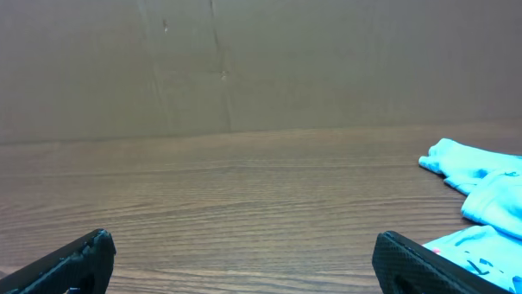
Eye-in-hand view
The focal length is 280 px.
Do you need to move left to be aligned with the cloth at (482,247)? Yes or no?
no
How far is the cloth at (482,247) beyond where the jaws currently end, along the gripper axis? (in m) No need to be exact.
about 0.15 m
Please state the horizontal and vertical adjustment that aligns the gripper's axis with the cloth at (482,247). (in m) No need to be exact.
right 0.25 m / down 0.15 m
